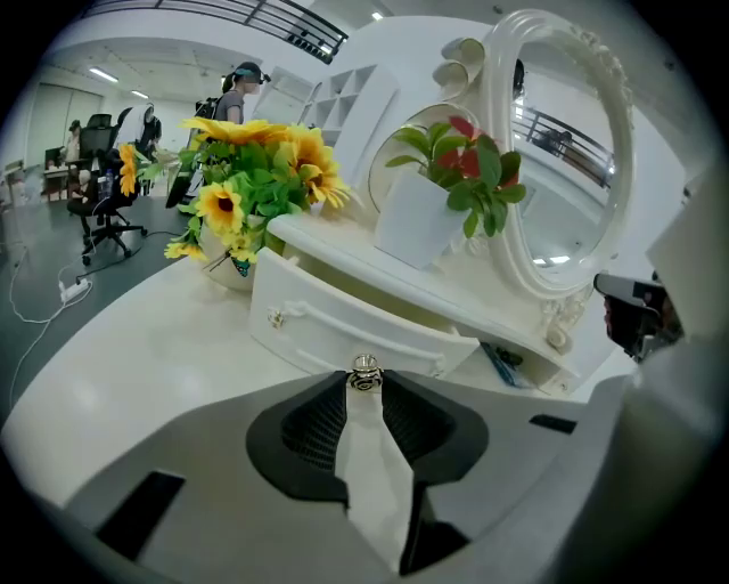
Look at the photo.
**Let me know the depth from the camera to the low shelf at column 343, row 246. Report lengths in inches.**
Around 4.7 inches.

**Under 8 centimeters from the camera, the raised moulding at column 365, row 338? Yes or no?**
no

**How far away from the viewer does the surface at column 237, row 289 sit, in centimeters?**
The camera is 15.4 centimeters from the surface at column 237, row 289.

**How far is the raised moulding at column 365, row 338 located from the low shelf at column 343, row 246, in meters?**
I'd say 0.064 meters.

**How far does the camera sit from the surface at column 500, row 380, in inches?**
Around 9.4 inches.

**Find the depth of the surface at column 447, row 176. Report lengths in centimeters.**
That's 14.4 centimeters.

